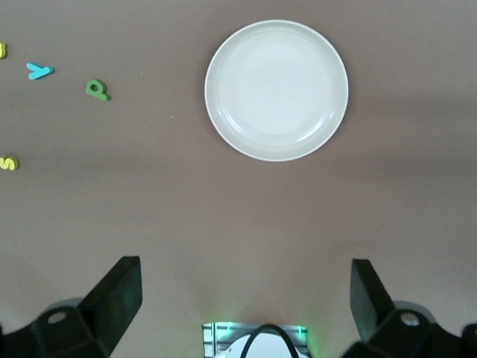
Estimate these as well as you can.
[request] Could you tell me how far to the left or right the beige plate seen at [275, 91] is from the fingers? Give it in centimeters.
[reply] right 1.8 cm
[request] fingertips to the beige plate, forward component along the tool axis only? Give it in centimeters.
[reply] approx. 36.0 cm
